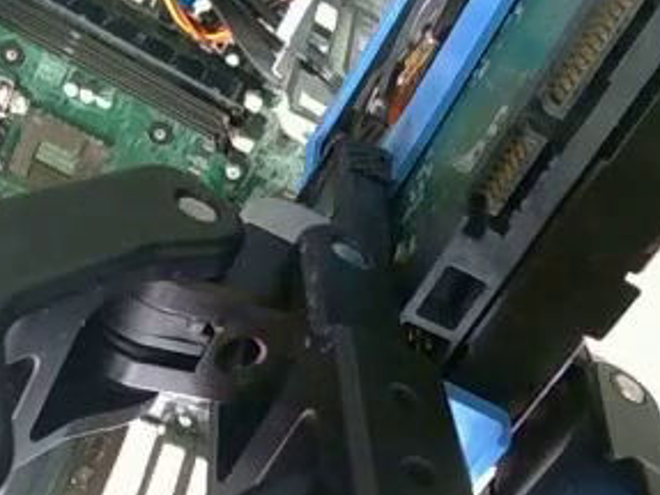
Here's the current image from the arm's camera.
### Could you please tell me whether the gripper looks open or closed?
Closed, or nearly so

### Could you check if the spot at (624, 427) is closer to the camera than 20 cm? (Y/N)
Y

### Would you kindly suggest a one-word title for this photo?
Electronics

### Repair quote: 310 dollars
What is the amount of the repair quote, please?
310 dollars

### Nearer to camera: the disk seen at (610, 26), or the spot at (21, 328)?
spot at (21, 328)

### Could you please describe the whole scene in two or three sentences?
A black mechanical gripper reaches over the inside of what looks like a computer, with a green circuit board and dark slots behind it. A green board with gold-coloured connector pins is on the right, next to bright blue plastic parts. Some orange wires can be seen near the top.

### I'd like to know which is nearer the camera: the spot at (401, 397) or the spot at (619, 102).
spot at (401, 397)

